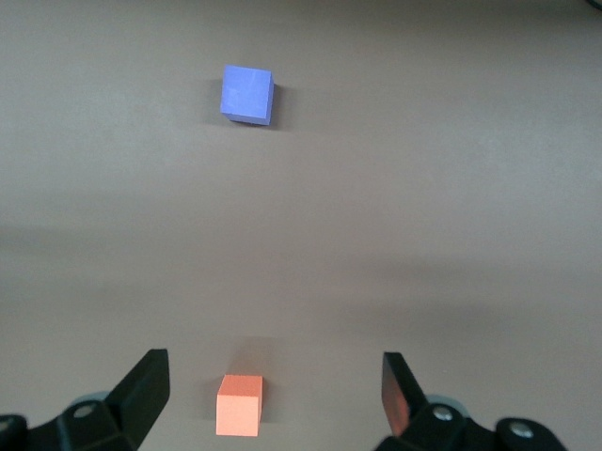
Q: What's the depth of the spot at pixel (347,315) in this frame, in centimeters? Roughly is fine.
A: 57 cm
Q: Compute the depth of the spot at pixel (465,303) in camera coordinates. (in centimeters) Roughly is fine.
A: 57 cm
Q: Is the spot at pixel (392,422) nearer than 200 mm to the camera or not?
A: yes
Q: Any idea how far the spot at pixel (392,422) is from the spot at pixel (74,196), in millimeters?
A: 564 mm
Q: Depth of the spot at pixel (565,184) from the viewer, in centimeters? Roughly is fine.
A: 55 cm
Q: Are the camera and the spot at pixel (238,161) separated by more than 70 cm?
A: no
